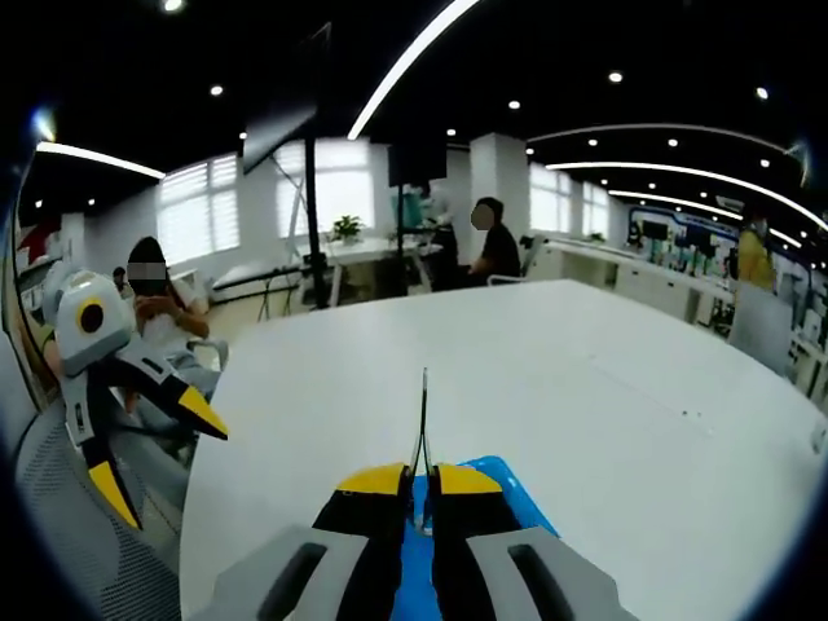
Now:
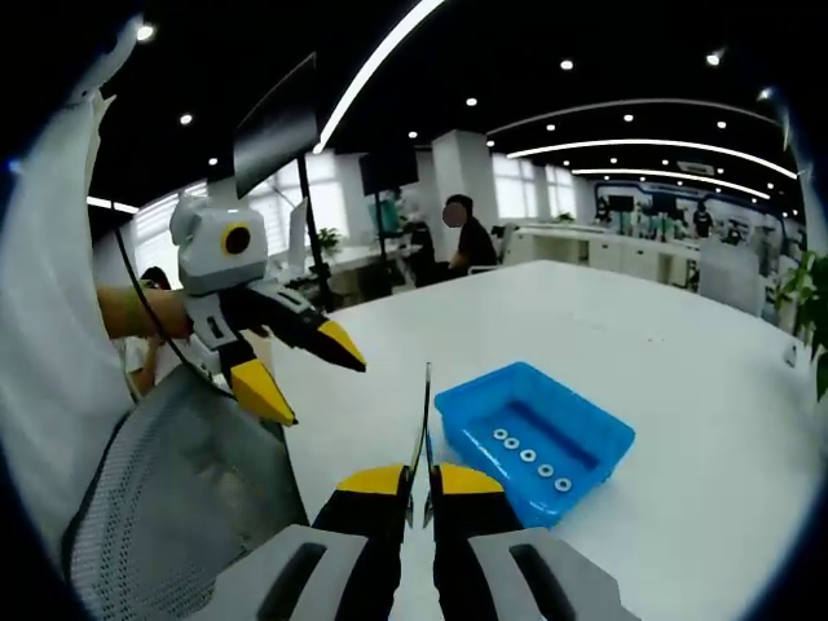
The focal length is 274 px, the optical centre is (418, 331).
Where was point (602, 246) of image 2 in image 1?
[632, 272]
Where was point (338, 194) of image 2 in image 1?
[368, 182]
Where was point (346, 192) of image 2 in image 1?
[375, 181]
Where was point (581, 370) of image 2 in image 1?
[590, 456]
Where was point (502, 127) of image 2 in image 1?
[544, 136]
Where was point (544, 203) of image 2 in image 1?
[577, 220]
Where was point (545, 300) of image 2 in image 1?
[563, 333]
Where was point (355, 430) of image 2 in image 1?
[259, 484]
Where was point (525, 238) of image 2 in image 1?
[553, 253]
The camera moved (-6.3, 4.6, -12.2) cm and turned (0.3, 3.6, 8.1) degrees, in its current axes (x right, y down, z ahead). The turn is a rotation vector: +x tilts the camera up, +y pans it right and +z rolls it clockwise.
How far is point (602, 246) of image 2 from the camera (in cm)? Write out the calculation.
In image 1: (632, 272)
Lens distortion: too large to triangulate
Estimated depth ≈ 212.5 cm
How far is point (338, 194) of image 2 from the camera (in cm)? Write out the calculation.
In image 1: (368, 182)
Lens distortion: too large to triangulate
Estimated depth ≈ 386.1 cm
